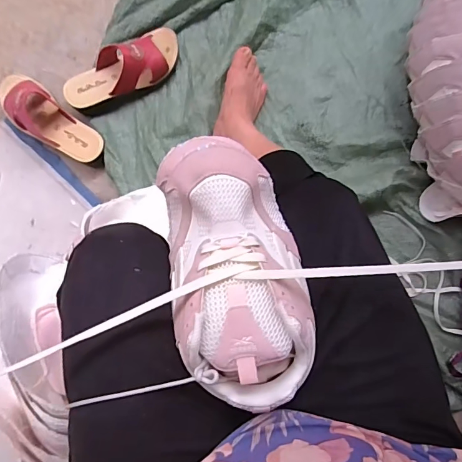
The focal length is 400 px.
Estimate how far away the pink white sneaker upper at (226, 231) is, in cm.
37.1
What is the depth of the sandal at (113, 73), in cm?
73.7
